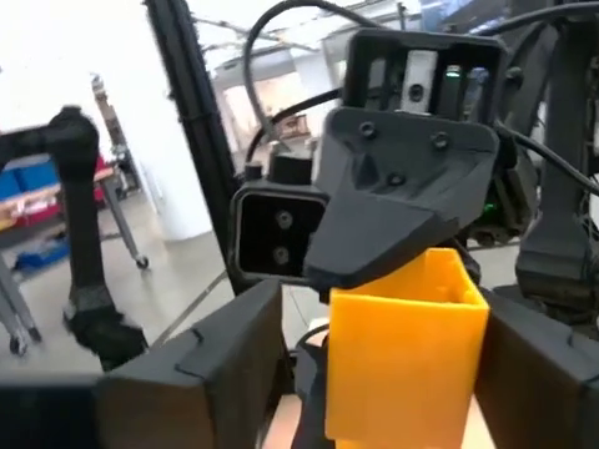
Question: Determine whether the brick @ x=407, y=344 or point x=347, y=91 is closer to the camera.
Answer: brick @ x=407, y=344

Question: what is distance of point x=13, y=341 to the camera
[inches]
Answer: 107.4

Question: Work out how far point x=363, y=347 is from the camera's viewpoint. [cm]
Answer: 8.6

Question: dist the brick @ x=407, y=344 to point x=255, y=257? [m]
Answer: 0.125

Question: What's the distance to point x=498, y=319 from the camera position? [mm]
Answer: 79

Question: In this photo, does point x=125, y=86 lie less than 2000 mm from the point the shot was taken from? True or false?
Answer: false

